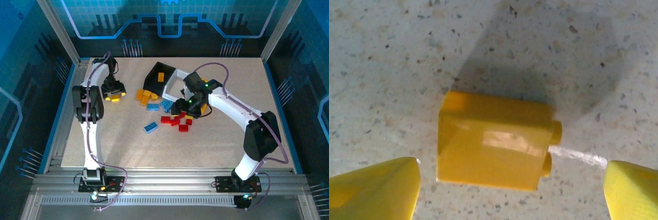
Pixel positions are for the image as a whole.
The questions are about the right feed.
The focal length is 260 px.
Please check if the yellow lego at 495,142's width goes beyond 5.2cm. nope
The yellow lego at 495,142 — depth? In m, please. 0.090m
